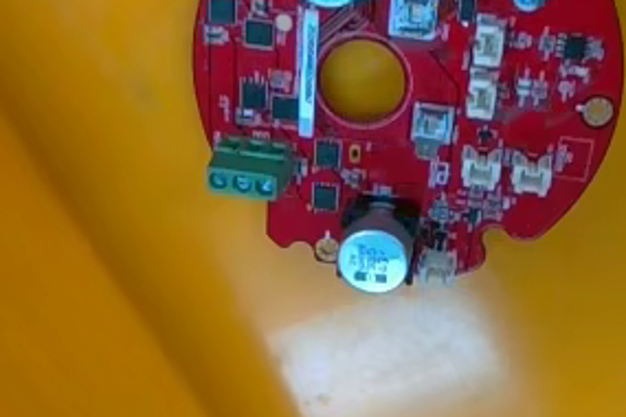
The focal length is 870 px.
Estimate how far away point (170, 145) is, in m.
0.198
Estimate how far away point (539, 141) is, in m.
0.184
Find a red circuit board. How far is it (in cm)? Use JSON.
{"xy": [414, 75], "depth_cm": 18.1}
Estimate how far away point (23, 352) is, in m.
0.172
